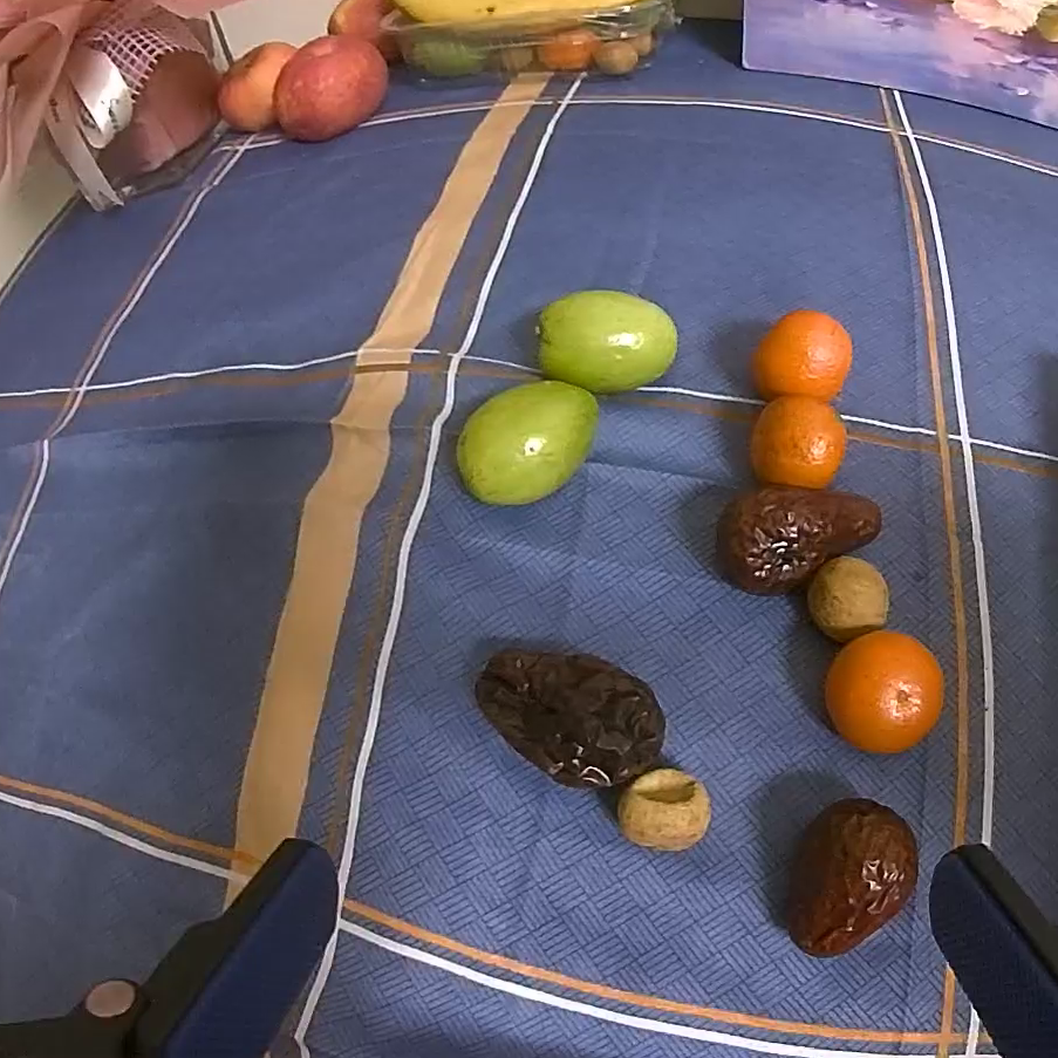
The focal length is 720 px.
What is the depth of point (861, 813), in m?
0.181
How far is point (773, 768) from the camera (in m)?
0.209
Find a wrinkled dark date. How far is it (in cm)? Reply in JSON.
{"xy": [777, 536], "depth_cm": 20.7}
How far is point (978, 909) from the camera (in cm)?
8.8
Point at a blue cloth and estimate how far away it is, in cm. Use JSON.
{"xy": [574, 1055], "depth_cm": 18.2}
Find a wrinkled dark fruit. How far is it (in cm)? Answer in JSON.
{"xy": [568, 710], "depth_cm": 19.3}
